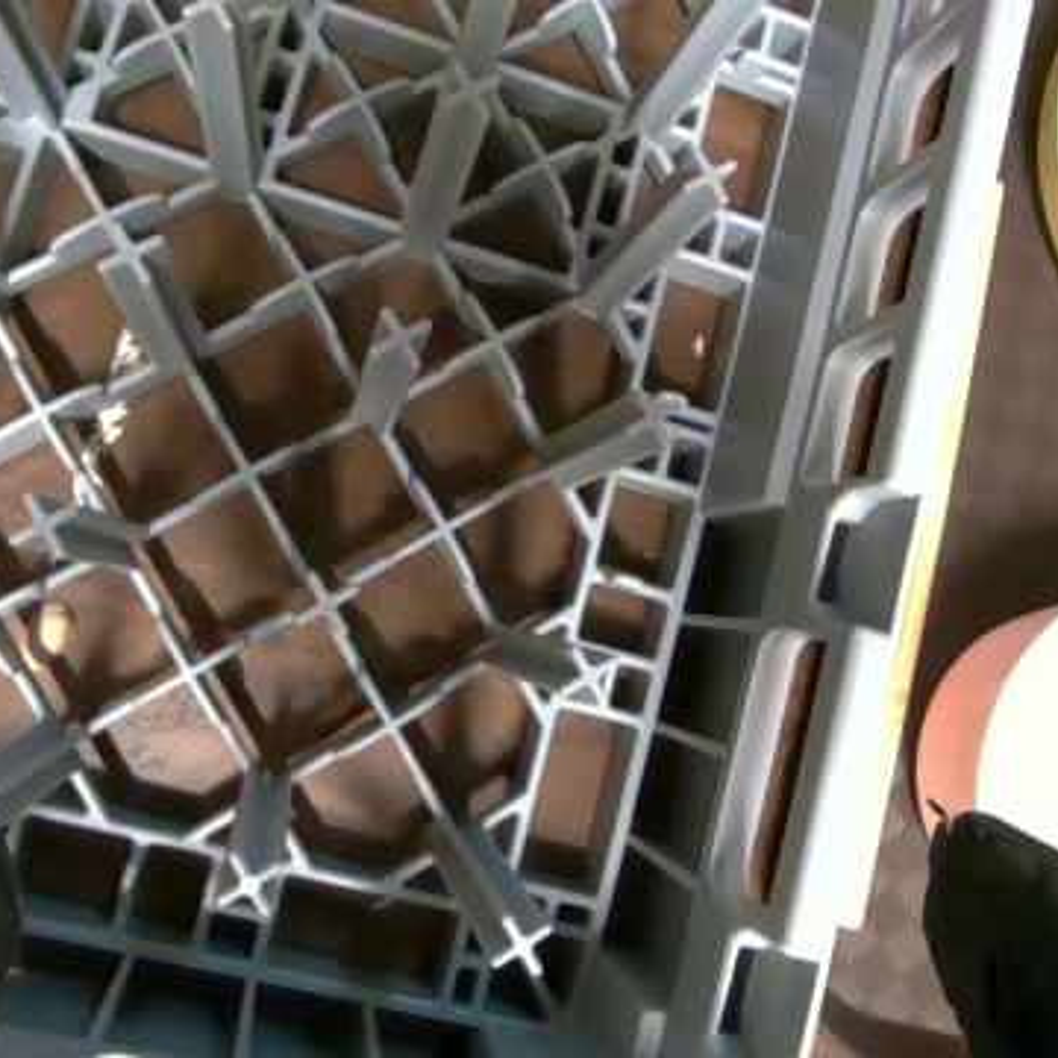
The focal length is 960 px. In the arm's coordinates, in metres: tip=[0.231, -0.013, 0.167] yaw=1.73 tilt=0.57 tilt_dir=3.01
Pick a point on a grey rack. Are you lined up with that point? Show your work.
Grey rack: at (653, 959)
Where the gripper would land: (344, 704)
Gap right in the image ≈ 0.078 m
Gap up in the image ≈ -0.062 m
Image right, in the arm's axes = (cos(yaw), sin(yaw)) = (cos(1.73), sin(1.73)) = (-0.159, 0.987)
Image up, in the arm's axes = (-sin(yaw), cos(yaw)) = (-0.987, -0.159)
Move = gap right * image right + gap up * image up = 0.078 * (-0.159, 0.987) + (-0.062) * (-0.987, -0.159) = (0.049, 0.087) m
New position = tip + move = (0.231, -0.013) + (0.049, 0.087) = (0.280, 0.074) m
Distance to move = sqrt(0.049^2 + 0.087^2) = 0.100 m
Lined up (within 0.02 m)? 0.100 >= 0.02, so no
